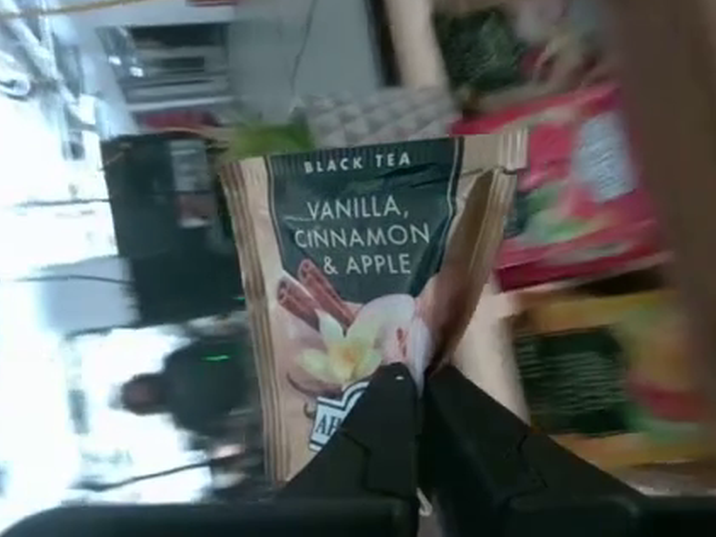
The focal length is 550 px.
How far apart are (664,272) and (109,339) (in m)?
2.85

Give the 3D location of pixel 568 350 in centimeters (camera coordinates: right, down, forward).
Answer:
(8.6, 3.4, 22.3)

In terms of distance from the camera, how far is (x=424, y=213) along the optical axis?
10.6 cm

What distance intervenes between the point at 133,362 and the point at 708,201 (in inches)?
112.17

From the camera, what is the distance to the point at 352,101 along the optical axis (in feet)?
1.24

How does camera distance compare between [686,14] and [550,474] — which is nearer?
[550,474]

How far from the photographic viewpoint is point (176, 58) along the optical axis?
3.66 m

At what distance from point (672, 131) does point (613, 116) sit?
24mm

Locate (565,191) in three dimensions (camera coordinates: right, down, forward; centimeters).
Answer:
(8.3, -3.1, 22.0)

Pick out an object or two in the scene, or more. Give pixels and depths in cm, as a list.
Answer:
- flat tan tea sachet [369,277]: 11.0 cm

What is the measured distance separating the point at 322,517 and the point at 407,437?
1.57 inches

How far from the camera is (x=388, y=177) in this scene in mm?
108

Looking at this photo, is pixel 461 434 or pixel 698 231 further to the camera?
pixel 698 231

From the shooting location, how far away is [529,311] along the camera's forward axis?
233 mm

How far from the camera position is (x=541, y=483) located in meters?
0.06

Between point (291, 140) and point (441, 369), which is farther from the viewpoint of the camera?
point (291, 140)

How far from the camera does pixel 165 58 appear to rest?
363.7 cm

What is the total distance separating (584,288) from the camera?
0.746 feet
